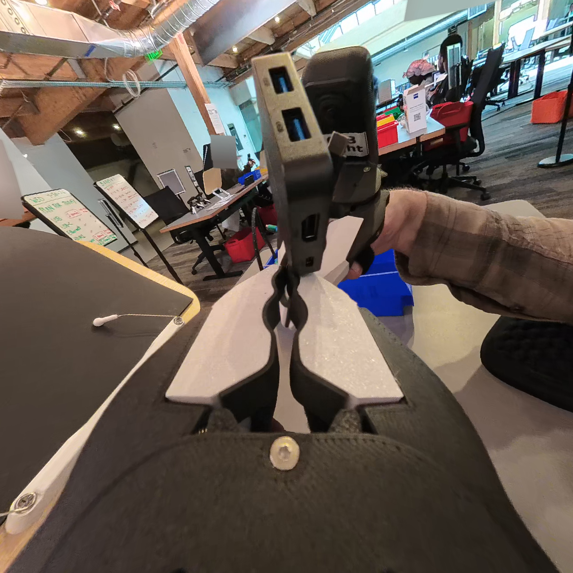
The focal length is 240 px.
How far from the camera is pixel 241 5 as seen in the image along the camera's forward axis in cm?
323.2

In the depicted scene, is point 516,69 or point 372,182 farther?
point 516,69

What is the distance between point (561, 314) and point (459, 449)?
32.3cm

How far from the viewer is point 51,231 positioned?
11.348 ft

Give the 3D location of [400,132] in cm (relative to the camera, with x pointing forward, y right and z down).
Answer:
(178.1, 84.4, -114.0)

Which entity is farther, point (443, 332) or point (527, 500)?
point (443, 332)

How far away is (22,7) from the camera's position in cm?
220.6

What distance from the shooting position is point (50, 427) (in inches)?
8.44

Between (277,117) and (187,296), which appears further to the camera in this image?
(187,296)

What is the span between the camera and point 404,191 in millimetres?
251

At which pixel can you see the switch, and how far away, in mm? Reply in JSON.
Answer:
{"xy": [294, 161], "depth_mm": 64}

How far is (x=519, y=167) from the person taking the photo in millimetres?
2357

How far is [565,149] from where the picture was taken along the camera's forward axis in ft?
7.645

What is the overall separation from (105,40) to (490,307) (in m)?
4.567

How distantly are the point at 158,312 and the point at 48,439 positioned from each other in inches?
6.35

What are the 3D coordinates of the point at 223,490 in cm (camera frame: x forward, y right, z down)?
(4.4, -1.1, 3.7)

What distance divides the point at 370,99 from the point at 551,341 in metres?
0.343

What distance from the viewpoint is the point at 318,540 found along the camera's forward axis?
0.127 ft
